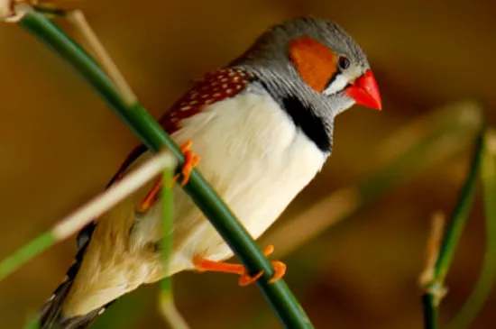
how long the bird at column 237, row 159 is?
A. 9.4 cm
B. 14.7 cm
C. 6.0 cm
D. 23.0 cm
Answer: A
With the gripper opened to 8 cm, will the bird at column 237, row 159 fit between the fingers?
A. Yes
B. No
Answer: A
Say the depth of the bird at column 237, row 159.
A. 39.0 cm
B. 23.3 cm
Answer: B
